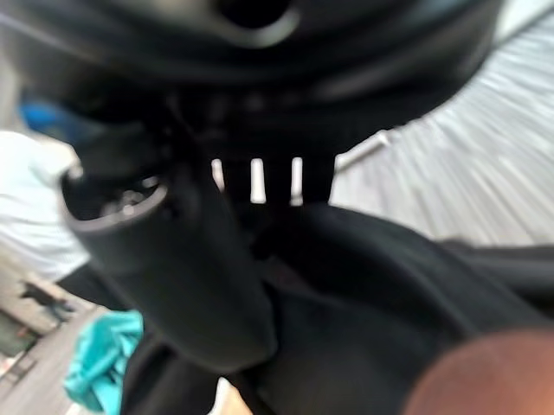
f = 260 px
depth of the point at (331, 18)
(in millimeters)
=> 48
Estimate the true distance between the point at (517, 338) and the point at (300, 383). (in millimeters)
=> 65
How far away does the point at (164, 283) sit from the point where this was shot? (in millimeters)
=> 63
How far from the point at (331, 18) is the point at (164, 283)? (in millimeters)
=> 66
